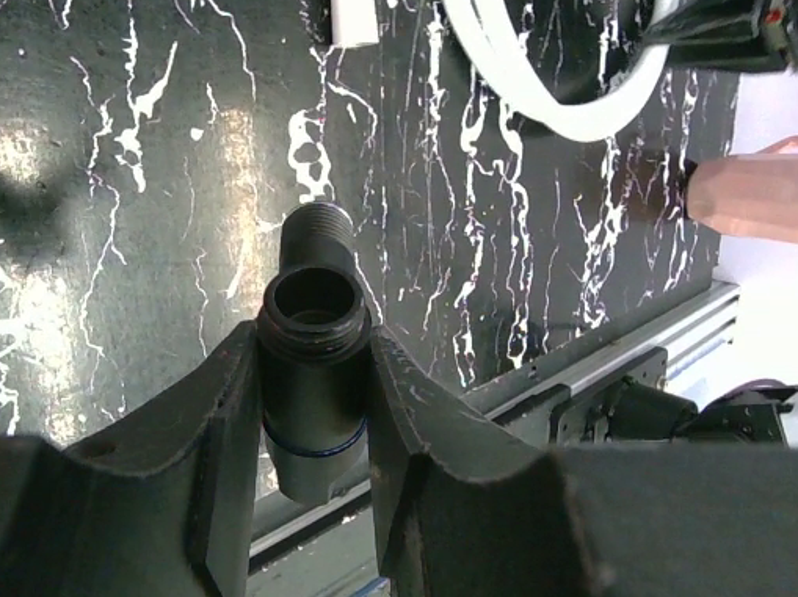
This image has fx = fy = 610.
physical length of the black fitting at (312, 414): 0.077 metres.
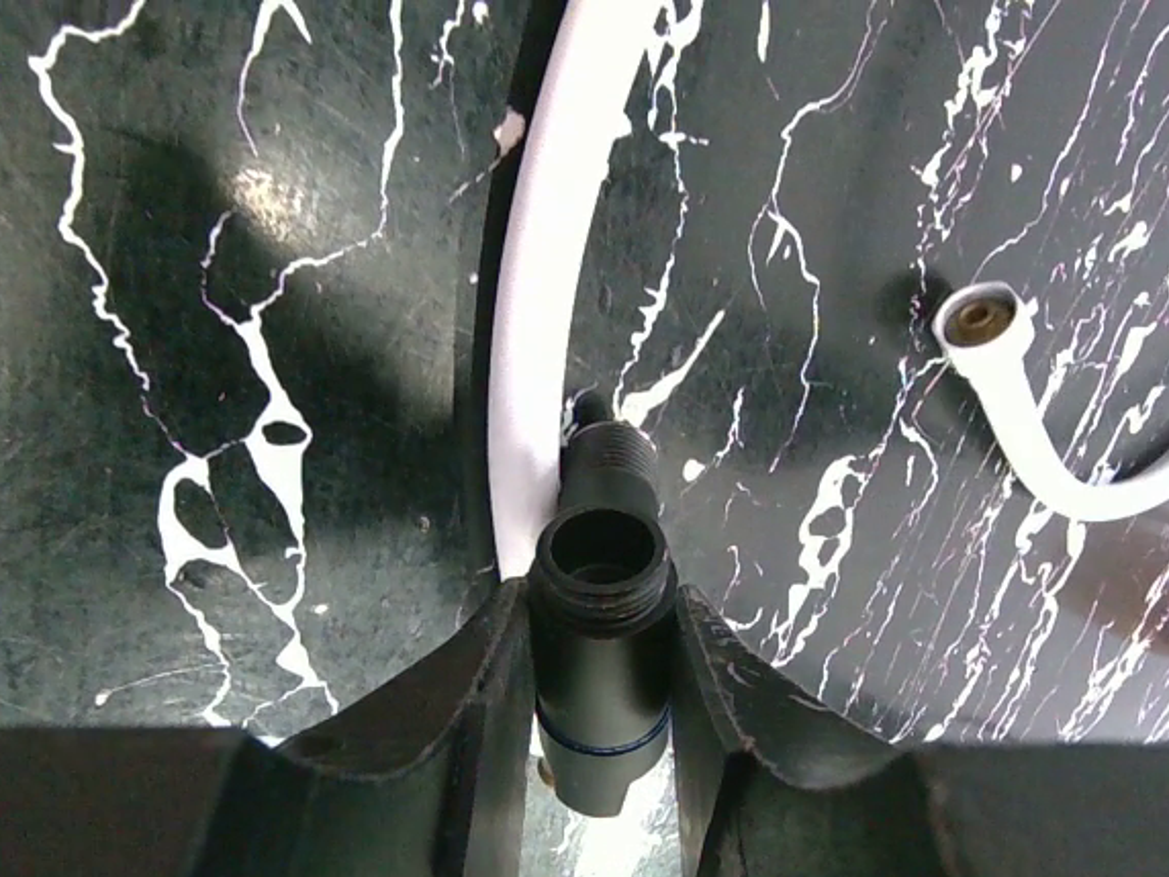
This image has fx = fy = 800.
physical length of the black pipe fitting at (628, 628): 0.077 metres.
